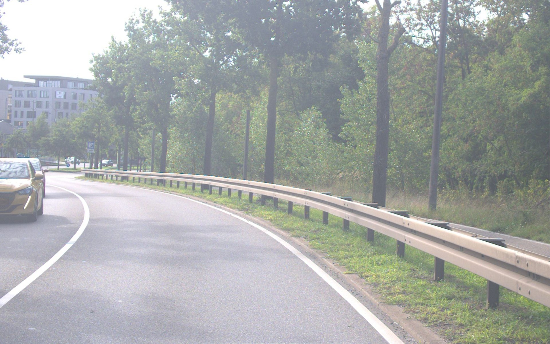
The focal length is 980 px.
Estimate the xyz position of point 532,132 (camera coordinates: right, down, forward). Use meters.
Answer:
(9.22, -1.26, 34.87)

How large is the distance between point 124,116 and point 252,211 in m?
39.6

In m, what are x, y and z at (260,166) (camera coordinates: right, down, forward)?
(-0.78, -0.12, 59.05)

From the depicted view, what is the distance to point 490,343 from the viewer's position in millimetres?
7562

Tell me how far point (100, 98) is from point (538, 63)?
1838 inches

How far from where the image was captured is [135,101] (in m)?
63.8

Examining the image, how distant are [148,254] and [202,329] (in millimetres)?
6565

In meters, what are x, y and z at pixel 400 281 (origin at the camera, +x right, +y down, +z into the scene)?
(1.43, 1.27, 11.09)

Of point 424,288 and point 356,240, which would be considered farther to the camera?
point 356,240

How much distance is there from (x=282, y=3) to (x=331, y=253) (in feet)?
50.9

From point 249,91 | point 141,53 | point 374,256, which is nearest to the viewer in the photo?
point 374,256

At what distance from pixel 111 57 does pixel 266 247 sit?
165ft

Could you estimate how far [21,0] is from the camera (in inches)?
1198

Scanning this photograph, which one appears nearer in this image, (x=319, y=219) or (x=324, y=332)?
(x=324, y=332)

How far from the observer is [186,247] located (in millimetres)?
16006

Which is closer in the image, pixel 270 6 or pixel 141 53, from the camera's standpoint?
pixel 270 6

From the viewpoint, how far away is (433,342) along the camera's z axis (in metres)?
7.76

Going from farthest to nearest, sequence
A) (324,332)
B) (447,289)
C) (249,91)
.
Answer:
(249,91) → (447,289) → (324,332)

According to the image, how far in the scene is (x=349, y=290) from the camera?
11.0 metres

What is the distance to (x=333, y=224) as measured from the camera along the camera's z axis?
18.9 metres

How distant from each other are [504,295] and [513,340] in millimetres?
1345

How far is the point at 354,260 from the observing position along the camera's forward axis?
13.0 m

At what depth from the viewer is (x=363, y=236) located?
1594 centimetres
